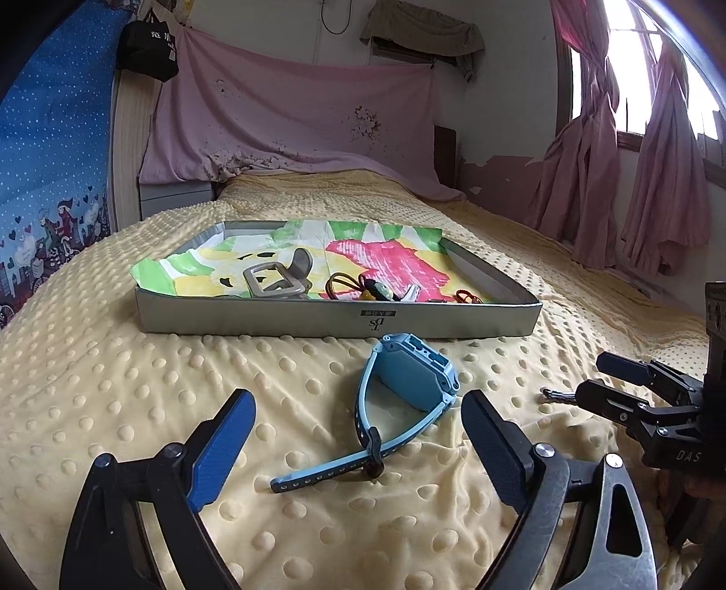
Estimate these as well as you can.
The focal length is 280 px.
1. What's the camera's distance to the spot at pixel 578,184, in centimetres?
Approx. 73.6 cm
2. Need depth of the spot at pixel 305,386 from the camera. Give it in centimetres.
Approx. 15.4 cm
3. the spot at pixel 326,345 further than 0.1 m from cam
Yes
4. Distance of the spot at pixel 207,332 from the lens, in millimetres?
Approx. 177 mm
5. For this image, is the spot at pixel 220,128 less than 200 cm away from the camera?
Yes
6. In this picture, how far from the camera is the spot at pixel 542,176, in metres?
Approx. 0.931 m
